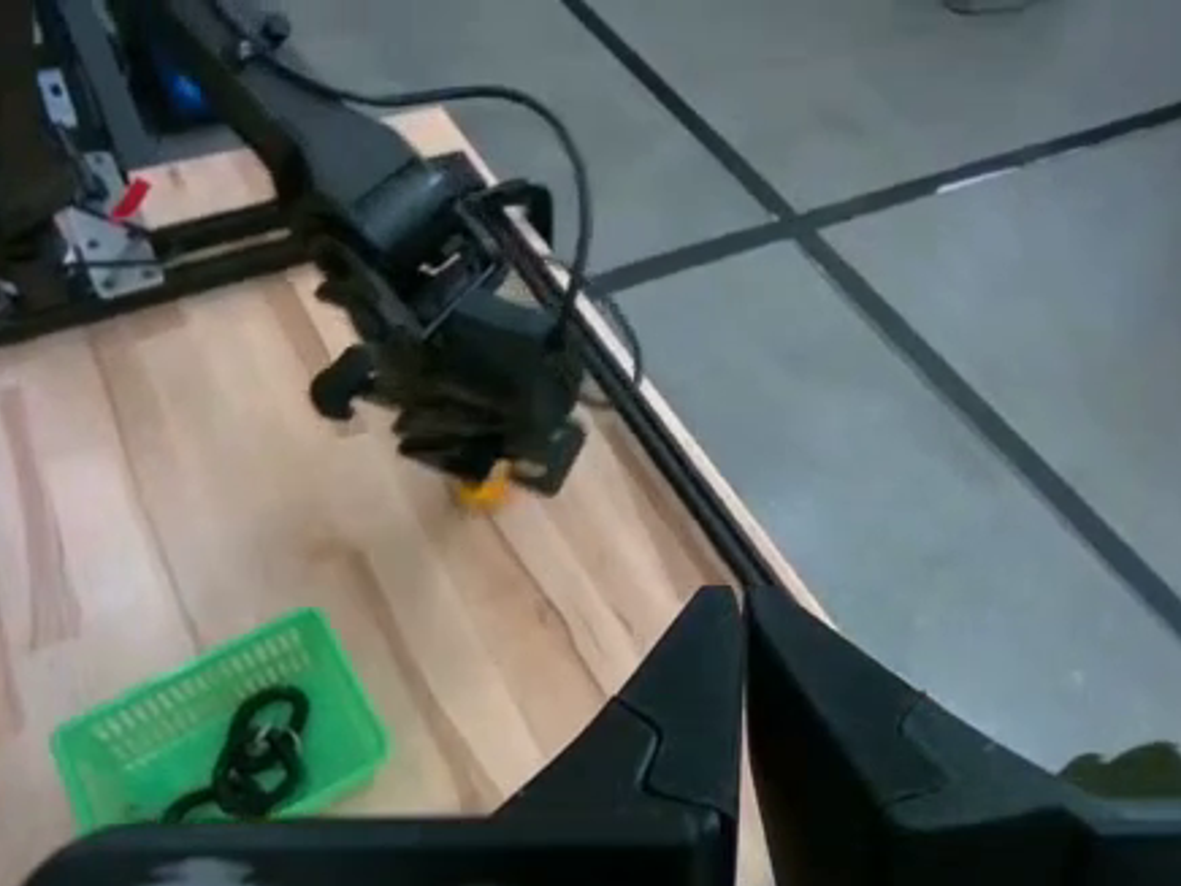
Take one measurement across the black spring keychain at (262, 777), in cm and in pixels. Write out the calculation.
True size ≈ 4.9 cm
Endpoints: (222, 749), (291, 797)
Size in pixels = √((291 - 222)² + (797 - 749)²) = 84 px
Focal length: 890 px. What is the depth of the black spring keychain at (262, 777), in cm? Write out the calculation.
Depth = focal length · true size / size in pixels = 890 · 4.9 / 84 = 51.9 cm
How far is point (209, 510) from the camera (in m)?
0.625
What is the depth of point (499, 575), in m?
0.624
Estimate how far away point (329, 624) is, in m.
0.539
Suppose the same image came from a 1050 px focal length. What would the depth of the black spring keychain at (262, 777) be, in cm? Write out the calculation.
Depth = focal length · true size / size in pixels = 1050 · 4.9 / 84 = 61.2 cm
